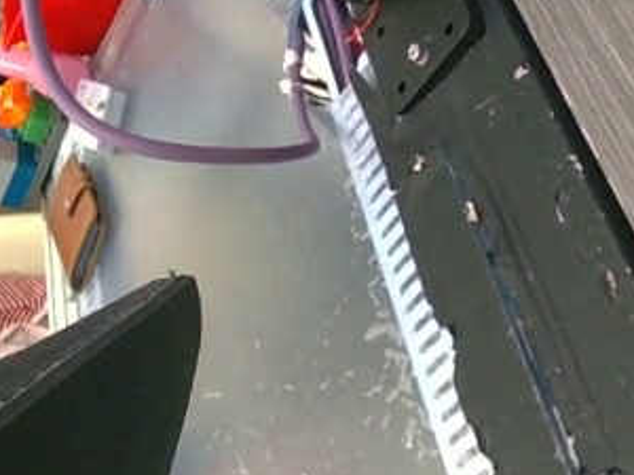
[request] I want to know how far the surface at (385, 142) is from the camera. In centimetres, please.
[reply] Close to 45.8cm.
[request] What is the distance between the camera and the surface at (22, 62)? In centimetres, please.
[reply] About 93.1cm from the camera.
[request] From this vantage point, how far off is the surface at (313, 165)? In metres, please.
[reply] Looks like 0.520m.
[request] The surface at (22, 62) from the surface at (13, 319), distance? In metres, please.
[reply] It comes to 0.870m.
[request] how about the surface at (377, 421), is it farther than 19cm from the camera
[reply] yes
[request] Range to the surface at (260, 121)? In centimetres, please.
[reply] Roughly 58.3cm.
